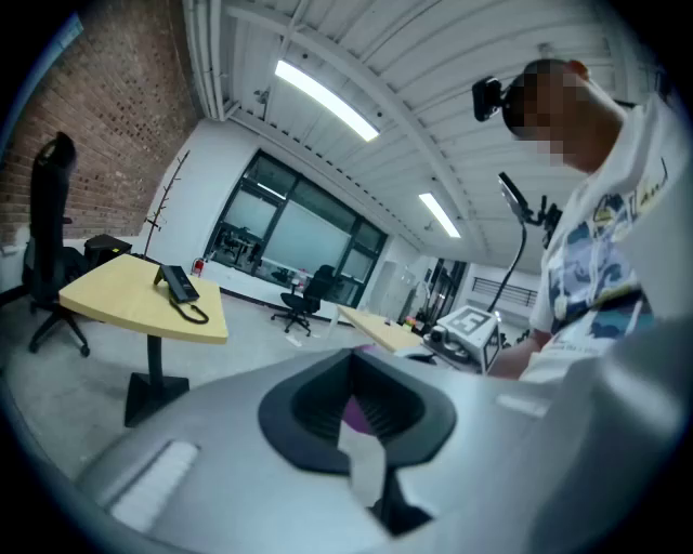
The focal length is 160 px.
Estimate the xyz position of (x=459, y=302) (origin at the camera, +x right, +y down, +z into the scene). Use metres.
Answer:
(3.812, 1.071, 4.893)

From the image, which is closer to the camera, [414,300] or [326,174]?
[326,174]

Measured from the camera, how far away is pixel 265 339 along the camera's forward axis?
1.758 meters

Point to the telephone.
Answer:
(179, 285)

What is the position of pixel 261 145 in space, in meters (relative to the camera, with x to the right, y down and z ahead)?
(-1.521, -2.219, 2.251)

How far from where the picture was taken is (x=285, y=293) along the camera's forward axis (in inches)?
96.48

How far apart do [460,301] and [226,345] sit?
20.392 ft

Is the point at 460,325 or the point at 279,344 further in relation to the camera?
the point at 279,344

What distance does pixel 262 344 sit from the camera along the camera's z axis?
162.7 cm

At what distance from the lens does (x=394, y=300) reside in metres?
3.764

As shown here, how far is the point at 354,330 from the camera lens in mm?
3421

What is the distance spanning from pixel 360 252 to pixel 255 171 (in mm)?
2788

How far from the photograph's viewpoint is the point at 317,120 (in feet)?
5.652

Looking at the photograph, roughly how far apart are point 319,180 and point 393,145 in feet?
5.288

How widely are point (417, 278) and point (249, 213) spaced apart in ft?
14.898

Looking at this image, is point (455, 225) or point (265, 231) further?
point (265, 231)

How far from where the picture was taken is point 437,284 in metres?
4.719

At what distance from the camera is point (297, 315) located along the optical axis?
2452mm
